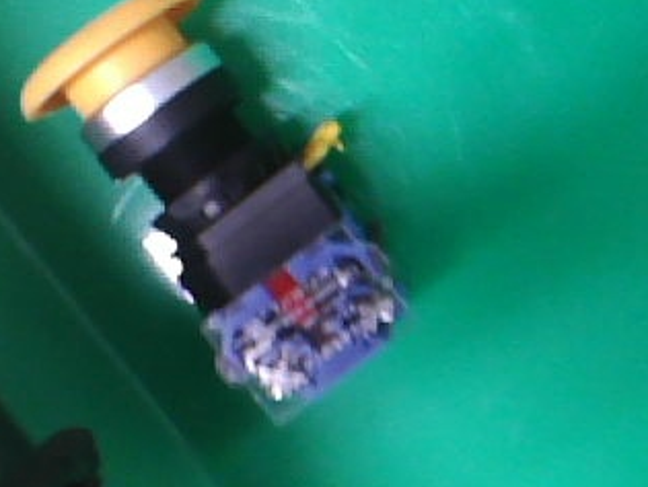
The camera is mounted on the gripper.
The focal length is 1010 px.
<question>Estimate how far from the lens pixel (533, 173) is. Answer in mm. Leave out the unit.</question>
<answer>211</answer>
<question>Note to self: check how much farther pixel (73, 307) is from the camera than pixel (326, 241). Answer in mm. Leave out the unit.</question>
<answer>30</answer>
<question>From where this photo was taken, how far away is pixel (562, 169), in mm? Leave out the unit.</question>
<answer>211</answer>
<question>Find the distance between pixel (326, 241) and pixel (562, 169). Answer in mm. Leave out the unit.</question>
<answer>58</answer>
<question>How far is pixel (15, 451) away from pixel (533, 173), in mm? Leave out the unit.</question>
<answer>114</answer>
